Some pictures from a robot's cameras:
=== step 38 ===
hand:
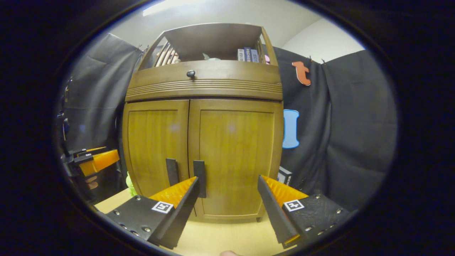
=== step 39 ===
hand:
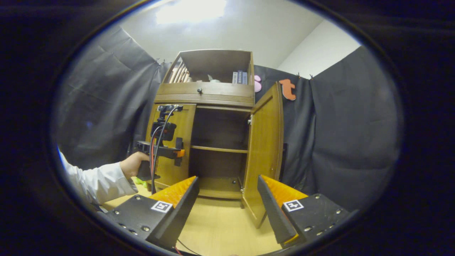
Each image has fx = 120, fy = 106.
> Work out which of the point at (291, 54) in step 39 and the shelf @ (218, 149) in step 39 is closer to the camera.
the shelf @ (218, 149) in step 39
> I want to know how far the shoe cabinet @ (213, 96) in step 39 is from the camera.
58.2 centimeters
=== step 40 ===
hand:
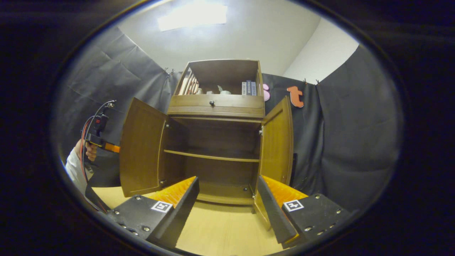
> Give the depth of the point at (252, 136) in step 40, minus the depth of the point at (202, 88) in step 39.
37.5 centimeters
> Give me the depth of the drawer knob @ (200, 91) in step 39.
56.6 centimeters
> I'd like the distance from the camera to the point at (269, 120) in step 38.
32.8 centimeters
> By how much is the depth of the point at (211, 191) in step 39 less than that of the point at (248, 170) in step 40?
31.3 centimeters
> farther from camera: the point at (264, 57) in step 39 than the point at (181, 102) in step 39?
yep
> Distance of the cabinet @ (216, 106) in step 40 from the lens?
63.3 centimeters
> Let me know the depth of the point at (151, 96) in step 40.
89.7 centimeters
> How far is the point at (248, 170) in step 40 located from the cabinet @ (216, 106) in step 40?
65.9 centimeters
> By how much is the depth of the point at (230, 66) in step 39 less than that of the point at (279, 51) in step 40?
69.0 centimeters
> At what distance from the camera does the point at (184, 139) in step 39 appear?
54.0 centimeters
